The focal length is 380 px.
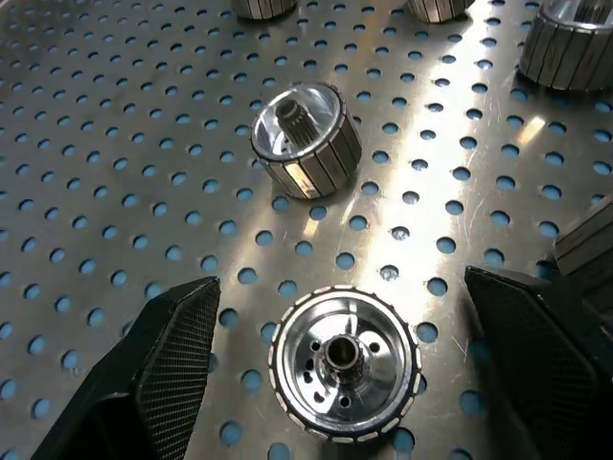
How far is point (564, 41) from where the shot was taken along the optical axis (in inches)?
5.19

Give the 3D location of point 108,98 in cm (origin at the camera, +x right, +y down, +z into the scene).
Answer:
(-10.3, -7.0, 19.5)

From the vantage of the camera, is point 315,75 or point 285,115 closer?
point 285,115

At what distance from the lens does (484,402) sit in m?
0.10

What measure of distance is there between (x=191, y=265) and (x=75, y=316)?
0.04 meters

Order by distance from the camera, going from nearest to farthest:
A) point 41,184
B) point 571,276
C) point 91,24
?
point 571,276 < point 41,184 < point 91,24

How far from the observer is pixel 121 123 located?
183 millimetres

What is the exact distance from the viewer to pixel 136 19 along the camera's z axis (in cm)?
22.4

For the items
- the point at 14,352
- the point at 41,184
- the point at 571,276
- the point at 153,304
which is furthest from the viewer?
the point at 41,184

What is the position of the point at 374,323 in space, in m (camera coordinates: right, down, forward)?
(0.017, 0.023, 0.097)

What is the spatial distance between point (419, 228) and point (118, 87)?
0.17 m

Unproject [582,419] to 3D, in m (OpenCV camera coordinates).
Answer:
(0.045, 0.031, 0.062)

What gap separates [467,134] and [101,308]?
15.0cm

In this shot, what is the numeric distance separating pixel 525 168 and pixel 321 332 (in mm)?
94

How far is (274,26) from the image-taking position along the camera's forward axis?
199mm

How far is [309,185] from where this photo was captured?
0.13 m

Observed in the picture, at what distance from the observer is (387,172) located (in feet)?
0.46

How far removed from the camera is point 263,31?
7.81 inches

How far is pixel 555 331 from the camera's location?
0.223ft

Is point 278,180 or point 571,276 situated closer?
point 571,276

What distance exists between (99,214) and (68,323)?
4.6cm

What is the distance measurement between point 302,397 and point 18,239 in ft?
0.46
